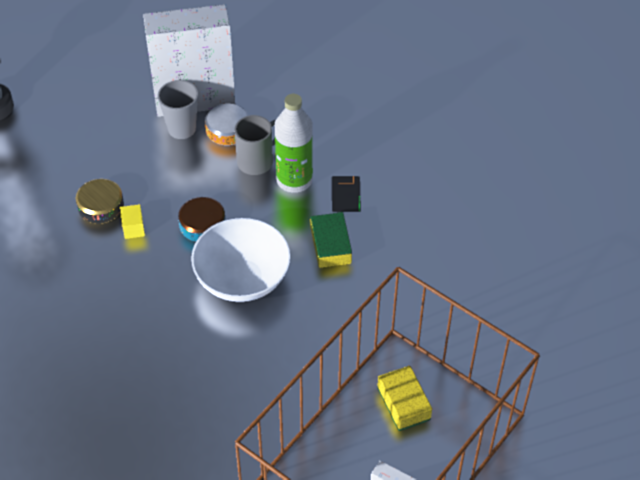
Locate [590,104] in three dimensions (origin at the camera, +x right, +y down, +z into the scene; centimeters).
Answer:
(53.7, -26.9, 250.9)

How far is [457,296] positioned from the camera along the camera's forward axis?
2226 millimetres

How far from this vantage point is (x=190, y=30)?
2321mm

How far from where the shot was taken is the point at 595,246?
2295mm

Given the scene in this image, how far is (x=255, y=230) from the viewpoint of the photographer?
2.263 m

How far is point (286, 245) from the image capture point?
7.278 ft

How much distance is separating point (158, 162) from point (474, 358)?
0.744 metres

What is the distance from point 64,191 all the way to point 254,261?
15.63 inches

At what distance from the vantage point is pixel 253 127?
2386 mm

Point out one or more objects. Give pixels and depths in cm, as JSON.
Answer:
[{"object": "can", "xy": [99, 201], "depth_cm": 230.9}, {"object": "cup", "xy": [179, 107], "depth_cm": 245.6}]

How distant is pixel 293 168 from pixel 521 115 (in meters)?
0.492

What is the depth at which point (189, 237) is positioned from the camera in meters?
2.289

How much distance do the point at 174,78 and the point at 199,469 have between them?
0.783 m

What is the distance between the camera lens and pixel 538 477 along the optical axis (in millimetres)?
2014

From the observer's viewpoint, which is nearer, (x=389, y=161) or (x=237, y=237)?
(x=237, y=237)

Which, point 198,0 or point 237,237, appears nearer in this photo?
point 237,237

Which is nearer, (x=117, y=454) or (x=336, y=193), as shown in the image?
(x=117, y=454)

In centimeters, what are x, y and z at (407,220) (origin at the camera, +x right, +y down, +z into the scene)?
(16.1, -3.6, 232.9)
